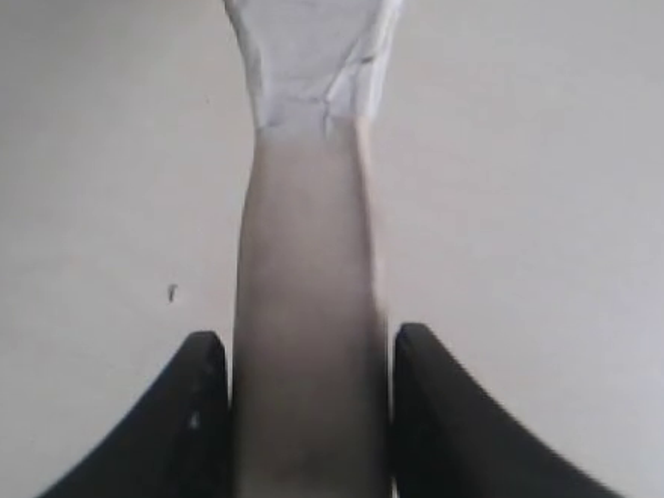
If I drew a straight line from the point at column 445, row 319 to the point at column 516, row 189, how long would it be?
1: 6.9 cm
2: 11.7 cm
3: 4.1 cm
4: 2.4 cm
Answer: 3
I want to know how far the point at column 175, row 77 is from the camera.
1: 9.0 cm
2: 19.0 cm
Answer: 2
Distance, the point at column 485, row 39 to the point at column 521, row 276?
1: 6.6 cm
2: 2.0 cm
3: 3.7 cm
Answer: 1
Please tell me the depth of the point at column 521, row 276 as seen from the camera.
1: 68.6 cm
2: 38.2 cm
3: 21.3 cm
Answer: 3
Can you estimate how far the point at column 175, row 77 is from the point at column 610, row 295?
1: 18.9 cm
2: 26.7 cm
3: 13.4 cm
4: 37.5 cm
Answer: 3
How far away does the point at column 610, row 295 sit from the point where this was shot?
1: 21.6 cm
2: 14.8 cm
Answer: 1
Give me the depth of the point at column 382, row 103.
1: 7.0 cm
2: 11.8 cm
3: 19.7 cm
Answer: 3
